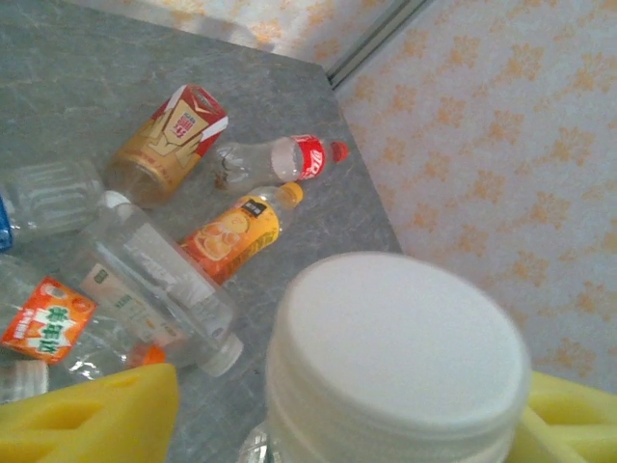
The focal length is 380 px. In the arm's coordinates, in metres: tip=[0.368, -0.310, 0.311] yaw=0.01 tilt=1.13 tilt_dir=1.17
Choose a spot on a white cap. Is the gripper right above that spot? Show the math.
White cap: at (224, 356)
Going straight down, the gripper lands at: (68, 425)
Offset right in the picture ≈ 0.097 m
Offset up in the picture ≈ 0.056 m
Picture right, in the arm's axes = (cos(yaw), sin(yaw)) = (cos(0.01), sin(0.01)) = (1.000, 0.010)
Picture up, in the arm's axes = (-sin(yaw), cos(yaw)) = (-0.010, 1.000)
Move = offset right * picture right + offset up * picture up = 0.097 * (1.000, 0.010) + 0.056 * (-0.010, 1.000) = (0.096, 0.057) m
Target = tip + move = (0.368, -0.310) + (0.096, 0.057) = (0.464, -0.253) m
Distance to move = sqrt(0.096^2 + 0.057^2) = 0.112 m
Lined up (within 0.02 m)? 0.112 >= 0.02, so no
